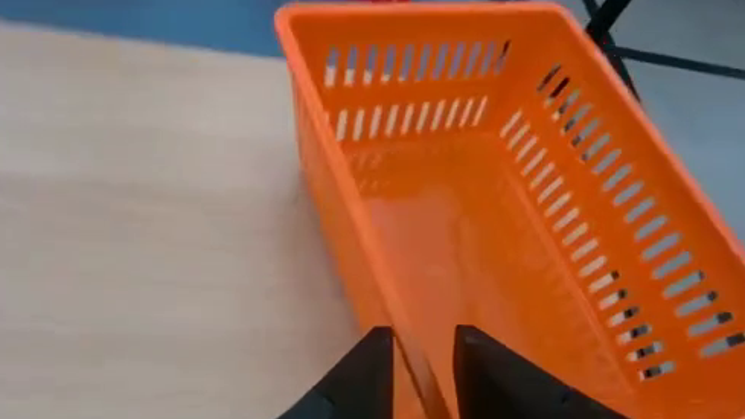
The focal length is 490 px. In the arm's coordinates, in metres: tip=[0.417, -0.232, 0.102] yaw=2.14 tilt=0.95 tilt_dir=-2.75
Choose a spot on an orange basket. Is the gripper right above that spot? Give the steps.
Orange basket: pixel (521, 221)
Where the gripper would land: (366, 411)
Gap right in the image ≈ 0.063 m
Gap up in the image ≈ 0.080 m
Image right, in the arm's axes = (cos(yaw), sin(yaw)) = (cos(2.14), sin(2.14)) = (-0.539, 0.842)
Image up, in the arm's axes = (-sin(yaw), cos(yaw)) = (-0.842, -0.539)
Move = gap right * image right + gap up * image up = 0.063 * (-0.539, 0.842) + 0.080 * (-0.842, -0.539) = (-0.101, 0.010) m
Goal = tip + move = (0.417, -0.232) + (-0.101, 0.010) = (0.316, -0.222) m
Distance to move = sqrt((-0.101)^2 + 0.010^2) = 0.101 m
Lined up (within 0.02 m)? 0.101 >= 0.02, so no
